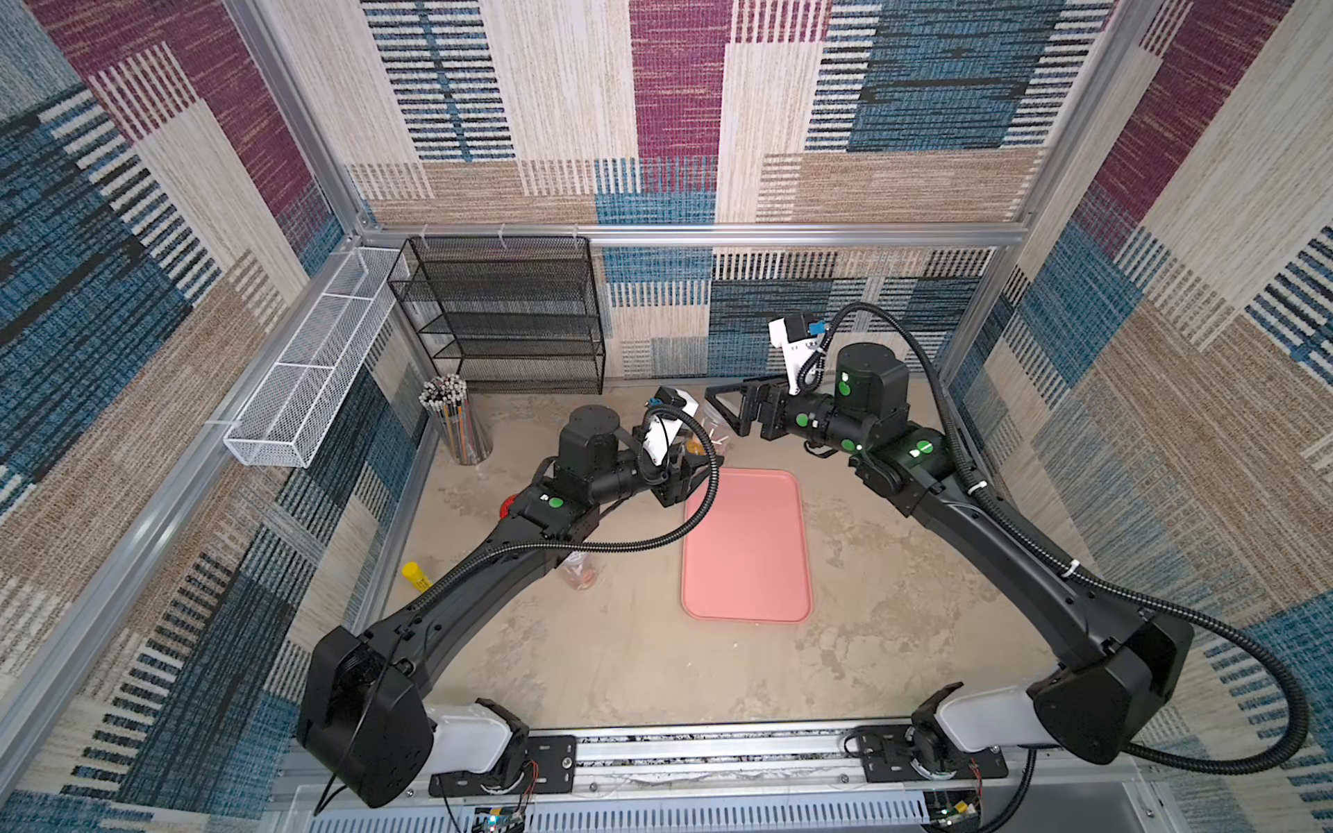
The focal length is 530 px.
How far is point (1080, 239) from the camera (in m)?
0.848
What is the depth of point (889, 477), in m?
0.520
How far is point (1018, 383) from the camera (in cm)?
101.9
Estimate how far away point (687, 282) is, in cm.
107.9
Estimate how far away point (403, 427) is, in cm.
112.0
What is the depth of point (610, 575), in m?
0.939
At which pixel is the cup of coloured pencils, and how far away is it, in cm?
(471, 441), 104.7 cm
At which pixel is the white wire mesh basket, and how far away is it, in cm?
(286, 421), 71.6 cm
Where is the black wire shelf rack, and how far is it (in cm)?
(495, 314), 111.8 cm
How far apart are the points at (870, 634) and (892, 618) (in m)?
0.049
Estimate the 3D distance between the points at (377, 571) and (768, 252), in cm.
97.0
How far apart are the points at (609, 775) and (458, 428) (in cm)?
64.6
